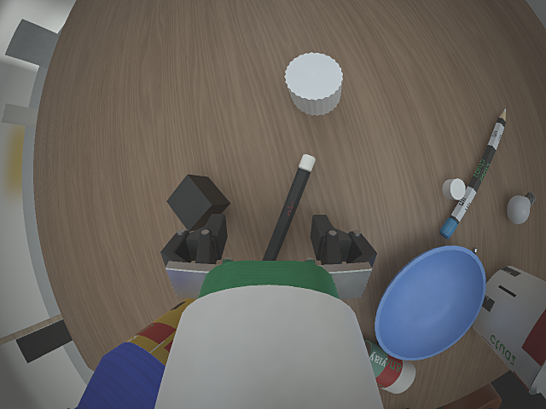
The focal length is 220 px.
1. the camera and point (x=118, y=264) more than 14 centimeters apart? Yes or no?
yes
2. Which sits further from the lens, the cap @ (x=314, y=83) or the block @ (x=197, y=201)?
The block lies farther out.
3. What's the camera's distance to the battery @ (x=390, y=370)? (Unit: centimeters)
Roughly 11.9 centimeters.
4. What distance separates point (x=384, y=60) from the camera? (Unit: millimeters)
That's 136 millimeters.
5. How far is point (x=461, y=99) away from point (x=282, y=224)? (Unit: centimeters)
That's roughly 19.1 centimeters.
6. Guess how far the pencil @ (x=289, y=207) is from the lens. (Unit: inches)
Roughly 6.0 inches from the viewpoint.
